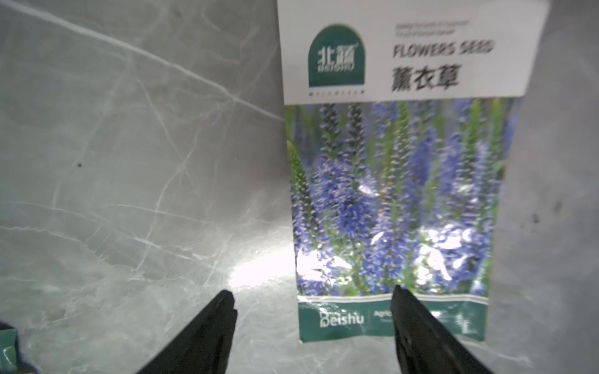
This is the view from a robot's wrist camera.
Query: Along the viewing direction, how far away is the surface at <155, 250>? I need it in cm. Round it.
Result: 13 centimetres
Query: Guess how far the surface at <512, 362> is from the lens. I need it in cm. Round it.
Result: 14 centimetres
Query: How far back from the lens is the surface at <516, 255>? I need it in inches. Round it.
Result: 5 inches
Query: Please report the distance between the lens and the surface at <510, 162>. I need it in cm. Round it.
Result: 11 centimetres
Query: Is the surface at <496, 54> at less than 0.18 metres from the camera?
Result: yep
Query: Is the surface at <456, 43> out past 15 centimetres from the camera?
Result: nope
